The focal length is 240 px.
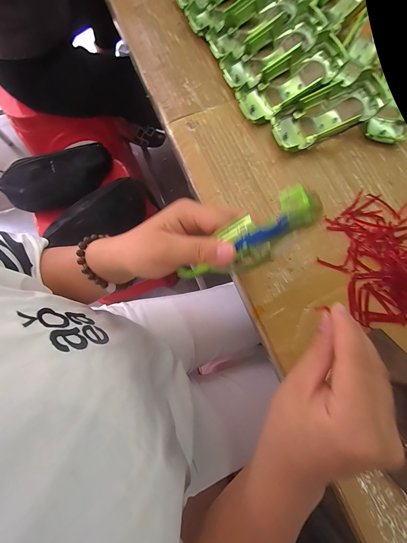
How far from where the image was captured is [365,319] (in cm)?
26.2

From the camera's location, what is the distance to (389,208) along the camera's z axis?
0.290 m

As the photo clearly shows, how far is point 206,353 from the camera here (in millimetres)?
450

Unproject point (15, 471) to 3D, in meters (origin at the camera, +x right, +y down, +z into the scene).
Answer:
(-0.103, 0.109, 0.130)

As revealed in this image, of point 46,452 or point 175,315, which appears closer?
point 46,452

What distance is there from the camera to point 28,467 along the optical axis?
13.4 centimetres

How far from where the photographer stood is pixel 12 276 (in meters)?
0.210

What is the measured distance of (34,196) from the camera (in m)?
0.592

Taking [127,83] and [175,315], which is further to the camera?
[127,83]

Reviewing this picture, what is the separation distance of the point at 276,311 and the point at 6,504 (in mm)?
243

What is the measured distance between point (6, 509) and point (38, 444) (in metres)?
0.028

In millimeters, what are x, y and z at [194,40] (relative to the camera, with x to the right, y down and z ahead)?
(-12, -327, 338)

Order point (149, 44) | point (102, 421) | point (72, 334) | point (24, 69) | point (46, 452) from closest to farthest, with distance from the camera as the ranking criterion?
point (46, 452) → point (102, 421) → point (72, 334) → point (149, 44) → point (24, 69)

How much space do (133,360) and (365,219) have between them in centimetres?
30.7

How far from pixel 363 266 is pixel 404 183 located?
0.417 feet

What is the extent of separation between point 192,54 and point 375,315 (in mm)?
414

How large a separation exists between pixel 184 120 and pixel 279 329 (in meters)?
0.287

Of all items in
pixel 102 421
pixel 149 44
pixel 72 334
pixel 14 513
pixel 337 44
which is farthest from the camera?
pixel 149 44

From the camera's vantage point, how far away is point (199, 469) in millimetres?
389

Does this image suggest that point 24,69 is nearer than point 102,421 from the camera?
No

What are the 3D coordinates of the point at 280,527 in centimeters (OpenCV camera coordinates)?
(6.0, 19.8, 18.4)

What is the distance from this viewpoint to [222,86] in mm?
322

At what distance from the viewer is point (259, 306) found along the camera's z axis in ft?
0.872
